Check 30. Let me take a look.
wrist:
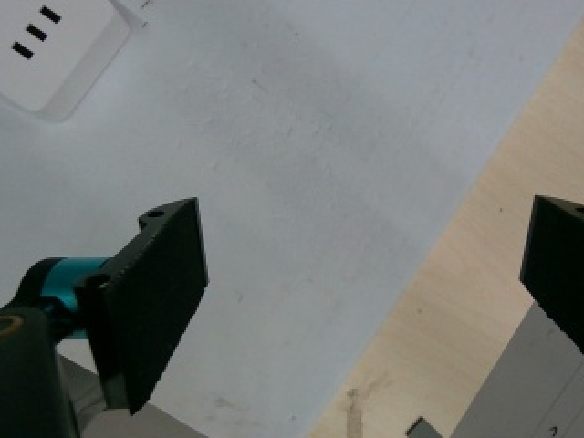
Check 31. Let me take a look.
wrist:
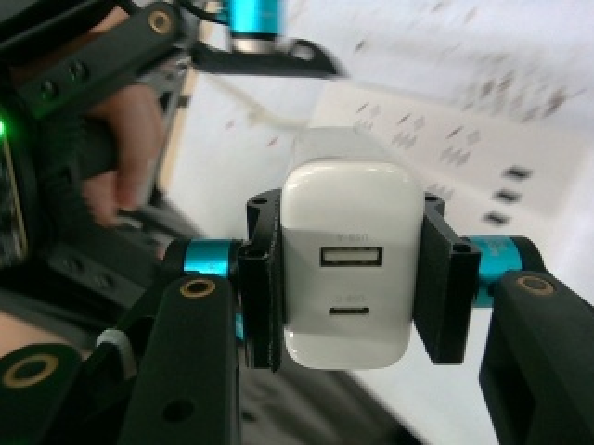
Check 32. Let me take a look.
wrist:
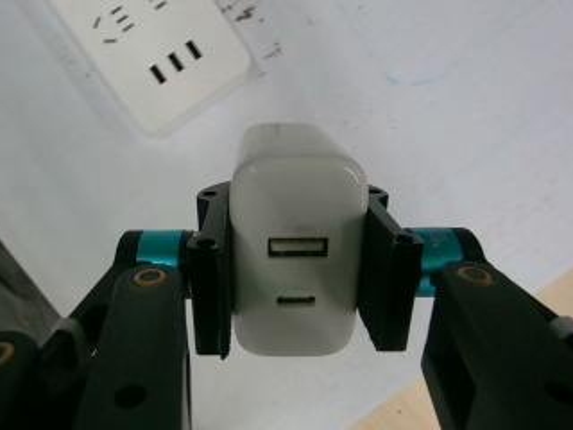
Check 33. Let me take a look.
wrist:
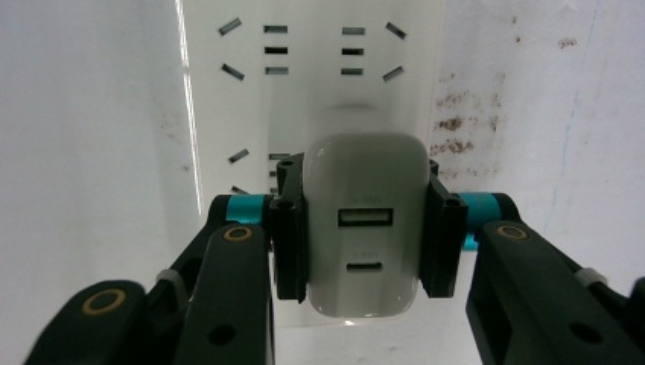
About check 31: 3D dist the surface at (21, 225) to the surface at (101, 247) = 0.9 inches
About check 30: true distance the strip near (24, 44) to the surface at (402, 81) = 10.1 inches
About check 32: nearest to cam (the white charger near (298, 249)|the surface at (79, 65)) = The white charger near (298, 249)
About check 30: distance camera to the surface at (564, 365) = 41.5 inches
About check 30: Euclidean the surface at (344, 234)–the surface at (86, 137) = 7.8 inches
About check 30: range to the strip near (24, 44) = 10.1 inches
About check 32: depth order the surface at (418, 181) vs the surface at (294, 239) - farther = The surface at (418, 181)
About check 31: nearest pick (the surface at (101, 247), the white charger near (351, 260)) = The white charger near (351, 260)
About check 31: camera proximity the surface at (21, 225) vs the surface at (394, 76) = The surface at (21, 225)
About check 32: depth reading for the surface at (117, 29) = 9.4 inches
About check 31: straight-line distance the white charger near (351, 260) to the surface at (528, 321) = 1.6 inches
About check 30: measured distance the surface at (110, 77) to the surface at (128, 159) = 2.3 inches
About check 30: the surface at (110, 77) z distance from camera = 11.4 inches
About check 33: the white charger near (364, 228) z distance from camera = 3.4 inches
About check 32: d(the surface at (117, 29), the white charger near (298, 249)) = 8.7 inches
